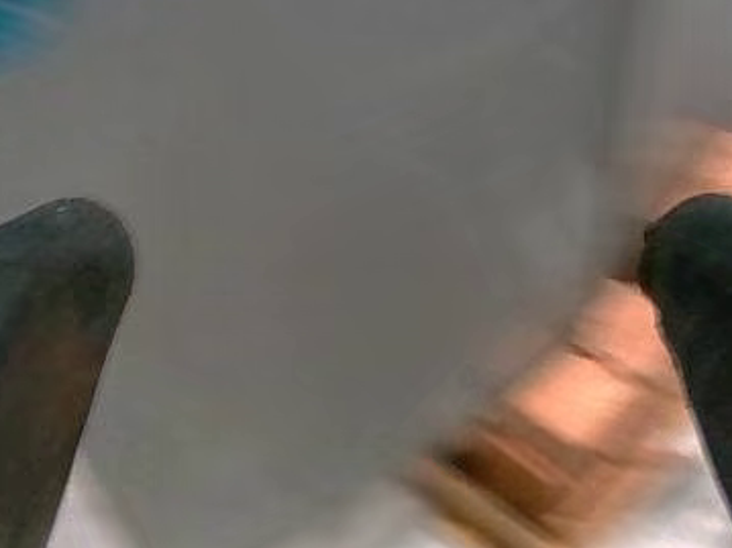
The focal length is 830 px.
depth from camera for the point at x=573, y=487
Report lengths in m. Just the number.
0.767
Ranking the point at x=529, y=455 and the point at x=718, y=326 by distance from the camera, which comes out farther?
point at x=529, y=455
the point at x=665, y=524 vs the point at x=19, y=312, which is further away
point at x=665, y=524
What's the camera depth reading for the point at x=443, y=491 (m)? Just the number.
0.872
Tell me the distance between the camera and the point at x=618, y=345. Report lengths in m. Just the number.
0.786
What's the length of the vector from the point at x=573, y=487 to the point at x=529, y=455 (m)? Just the number.
0.047
